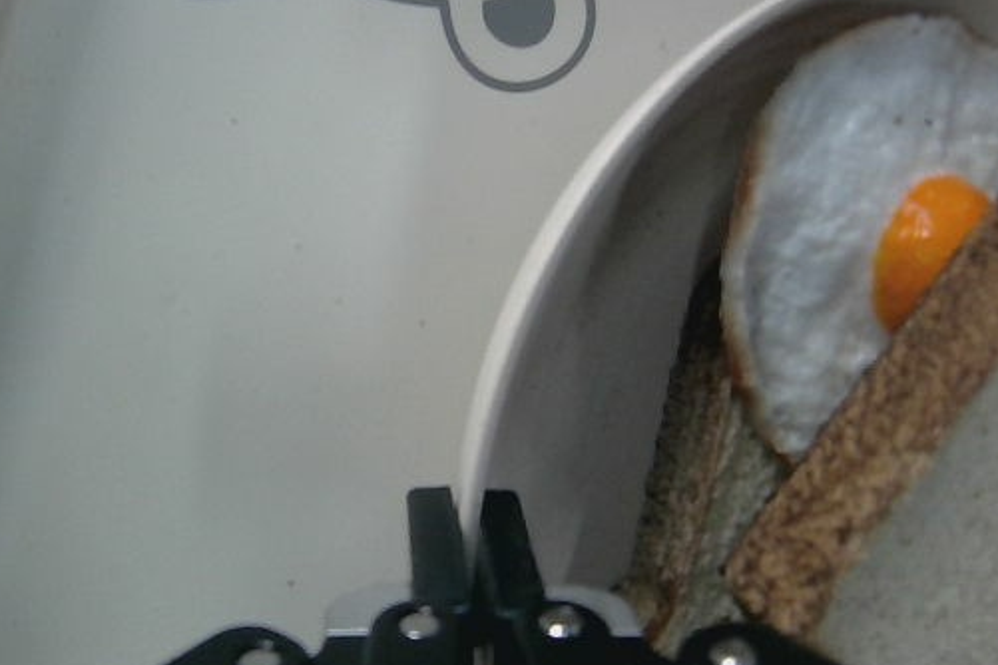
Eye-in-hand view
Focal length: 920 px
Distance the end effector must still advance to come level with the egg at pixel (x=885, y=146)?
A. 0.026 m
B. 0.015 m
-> B
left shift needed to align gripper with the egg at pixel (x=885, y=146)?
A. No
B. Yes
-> A
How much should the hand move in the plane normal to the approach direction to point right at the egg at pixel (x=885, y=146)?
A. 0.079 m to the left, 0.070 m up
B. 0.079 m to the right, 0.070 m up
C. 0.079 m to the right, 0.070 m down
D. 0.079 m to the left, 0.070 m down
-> B
